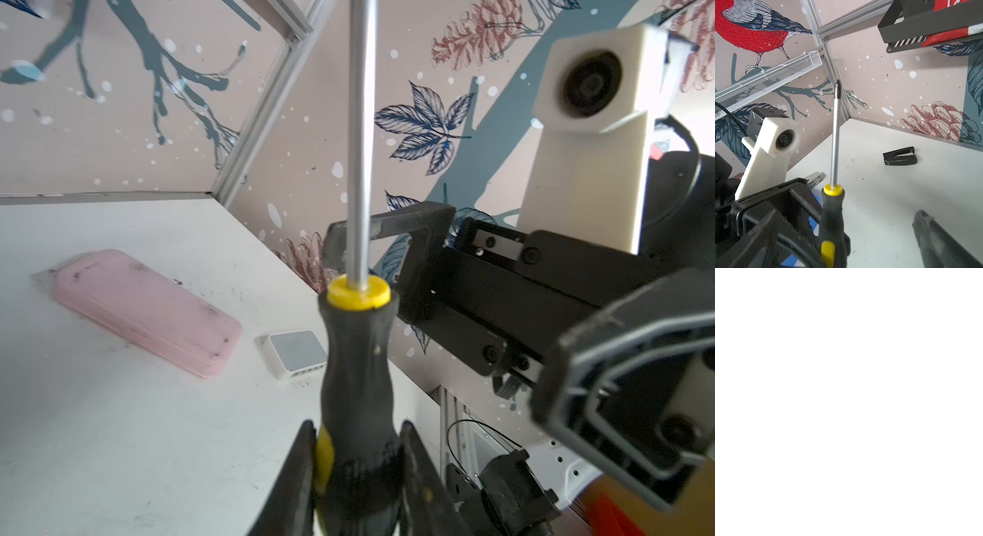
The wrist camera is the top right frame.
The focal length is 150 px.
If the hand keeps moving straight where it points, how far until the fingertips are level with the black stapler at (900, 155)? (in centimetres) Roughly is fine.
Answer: Roughly 34 centimetres.
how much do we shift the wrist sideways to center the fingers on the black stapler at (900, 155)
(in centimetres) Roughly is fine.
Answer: Roughly 18 centimetres to the right.
